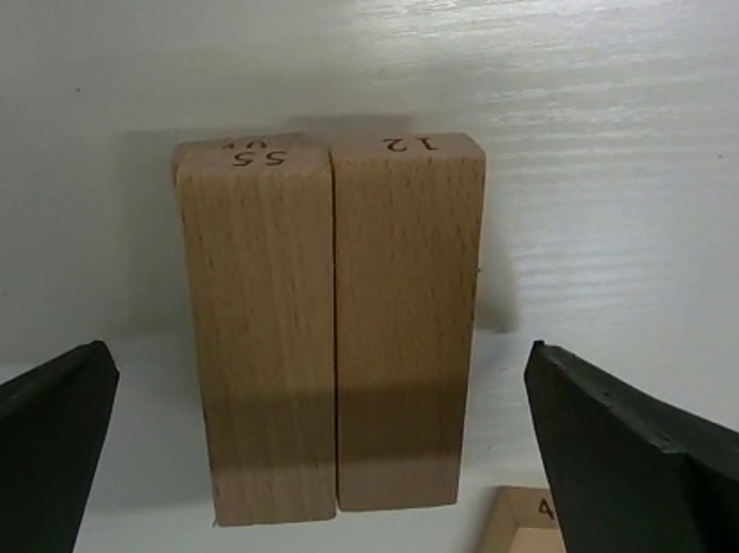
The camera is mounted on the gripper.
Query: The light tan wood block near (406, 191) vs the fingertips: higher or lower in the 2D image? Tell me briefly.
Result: In the 2D image, the light tan wood block near (406, 191) appears higher than the fingertips.
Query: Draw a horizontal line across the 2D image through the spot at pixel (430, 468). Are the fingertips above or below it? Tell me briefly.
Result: In the 2D image, the fingertips are above the spot at pixel (430, 468).
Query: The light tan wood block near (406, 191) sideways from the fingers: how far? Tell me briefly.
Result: Around 0.016 m right.
